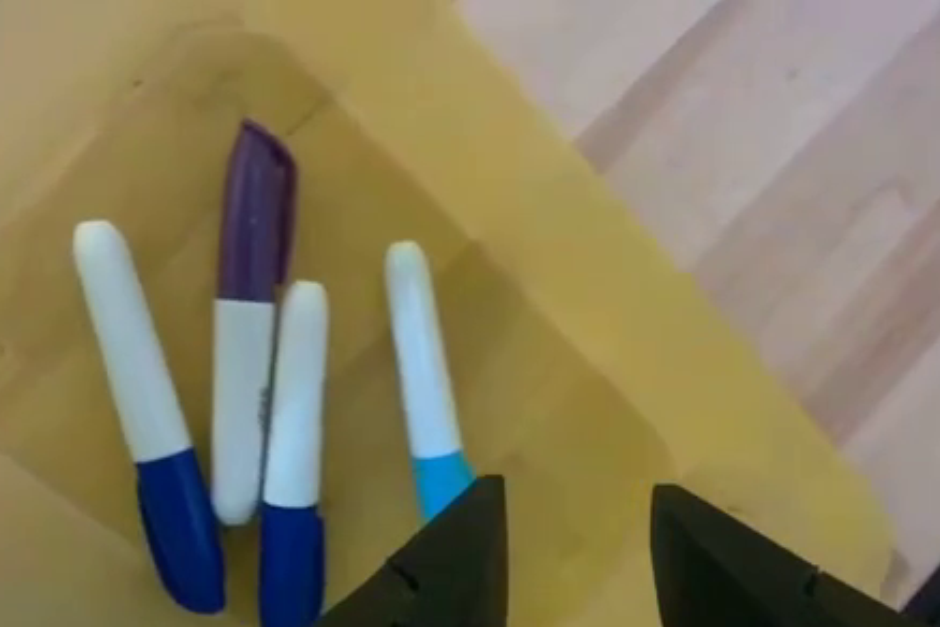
end effector tip to the yellow tray @ (541, 385) distance	7.7 centimetres
